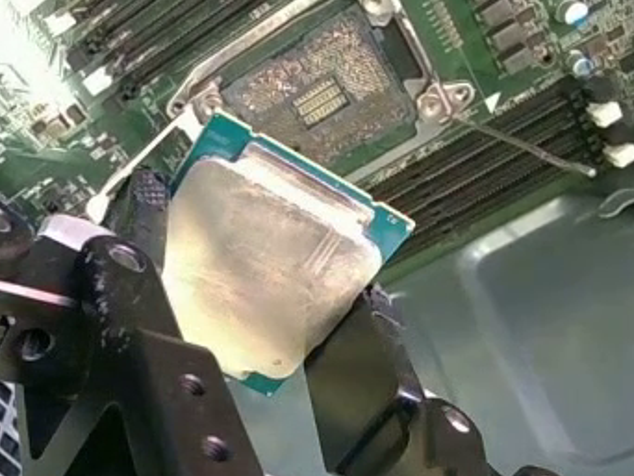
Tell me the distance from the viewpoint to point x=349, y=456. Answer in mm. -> It's about 128 mm away.
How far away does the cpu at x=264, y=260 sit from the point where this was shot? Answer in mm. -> That's 143 mm.
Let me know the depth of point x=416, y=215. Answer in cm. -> About 32.1 cm.
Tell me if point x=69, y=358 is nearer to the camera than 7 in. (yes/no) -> yes
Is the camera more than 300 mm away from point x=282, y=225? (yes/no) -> no
